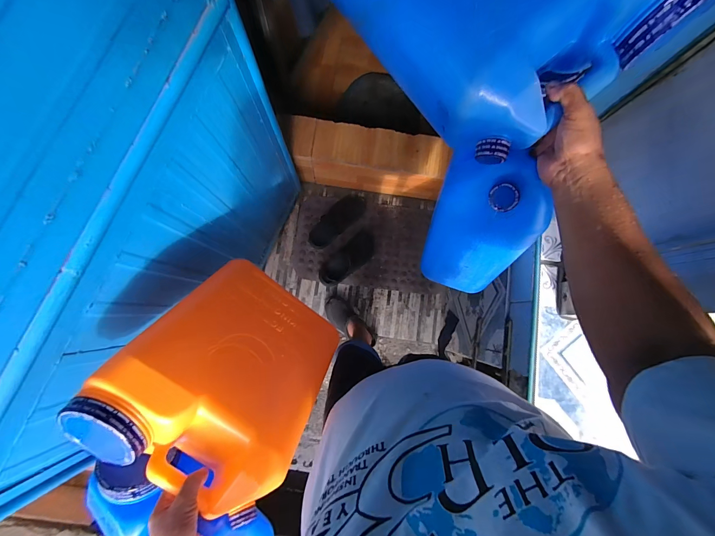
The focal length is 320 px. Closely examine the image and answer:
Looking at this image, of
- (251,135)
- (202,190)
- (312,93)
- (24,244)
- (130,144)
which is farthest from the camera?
(312,93)

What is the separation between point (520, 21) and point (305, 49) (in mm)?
1439

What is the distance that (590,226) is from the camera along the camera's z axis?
0.35 m

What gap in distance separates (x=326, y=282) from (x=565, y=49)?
104.8 cm

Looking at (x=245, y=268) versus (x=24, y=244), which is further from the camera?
(x=245, y=268)

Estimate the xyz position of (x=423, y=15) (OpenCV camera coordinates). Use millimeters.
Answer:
(73, -280, 352)

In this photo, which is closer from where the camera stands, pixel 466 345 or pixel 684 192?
pixel 684 192

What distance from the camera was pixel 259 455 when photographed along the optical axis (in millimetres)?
496

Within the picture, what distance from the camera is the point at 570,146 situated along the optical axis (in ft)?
1.20

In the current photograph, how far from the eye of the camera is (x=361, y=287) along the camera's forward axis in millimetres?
1355

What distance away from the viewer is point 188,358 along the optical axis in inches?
20.18

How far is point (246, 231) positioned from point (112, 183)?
0.56m

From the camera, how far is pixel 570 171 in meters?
0.37

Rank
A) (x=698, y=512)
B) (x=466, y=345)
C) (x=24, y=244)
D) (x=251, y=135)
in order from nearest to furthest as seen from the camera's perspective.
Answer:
(x=698, y=512) < (x=24, y=244) < (x=251, y=135) < (x=466, y=345)

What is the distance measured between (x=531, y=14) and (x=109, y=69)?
48.9cm

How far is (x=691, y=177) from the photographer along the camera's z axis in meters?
0.49

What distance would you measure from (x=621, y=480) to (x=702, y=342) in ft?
0.61

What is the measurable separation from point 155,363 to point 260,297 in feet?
0.80

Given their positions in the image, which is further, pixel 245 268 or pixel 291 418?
pixel 245 268

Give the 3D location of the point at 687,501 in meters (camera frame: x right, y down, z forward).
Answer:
(0.168, 0.119, 0.161)

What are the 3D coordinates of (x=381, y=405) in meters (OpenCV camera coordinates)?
(0.026, 0.154, 0.353)

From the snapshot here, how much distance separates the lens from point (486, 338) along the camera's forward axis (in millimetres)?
938

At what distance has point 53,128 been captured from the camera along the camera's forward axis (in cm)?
36.1
